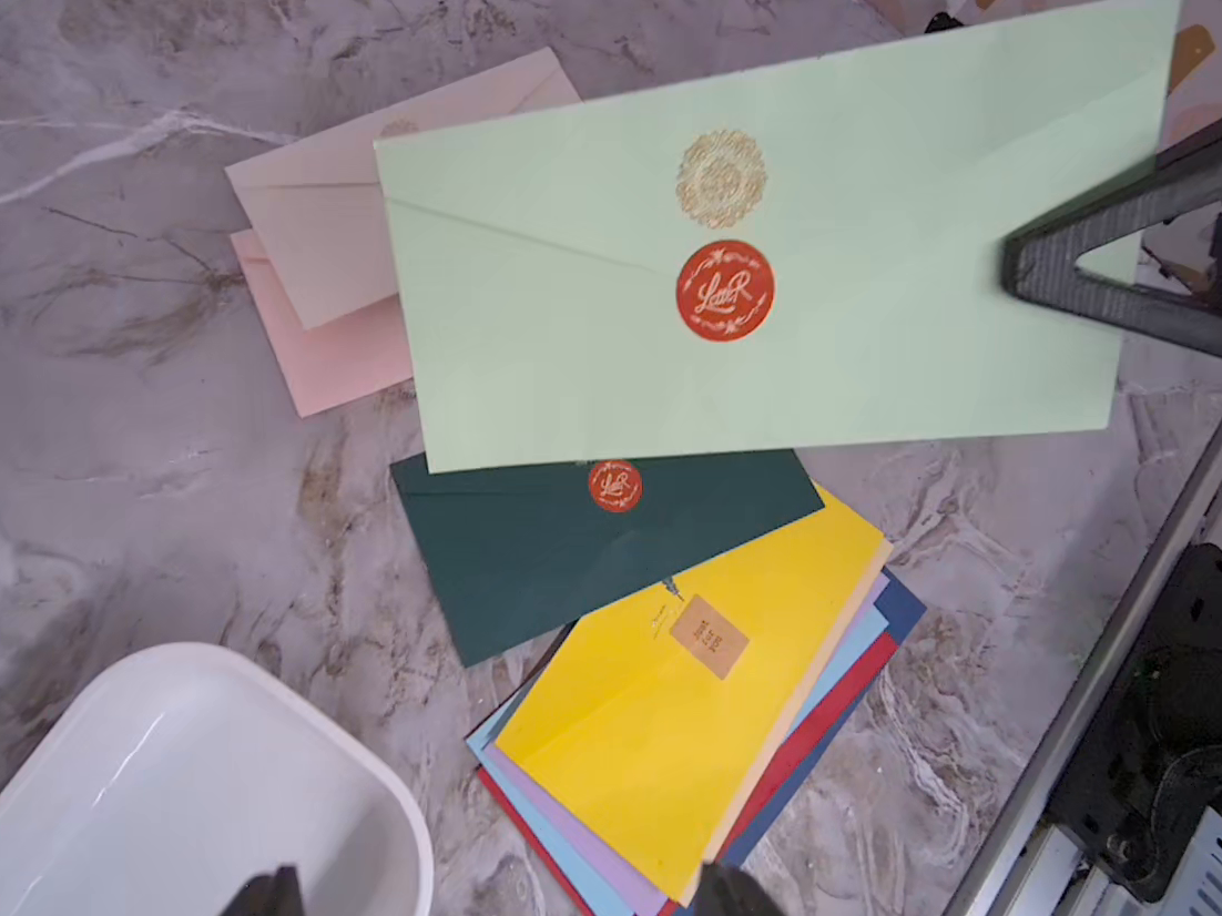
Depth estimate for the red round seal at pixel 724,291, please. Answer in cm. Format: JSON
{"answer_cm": 23.0}
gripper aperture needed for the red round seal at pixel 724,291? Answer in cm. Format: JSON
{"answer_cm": 3.0}
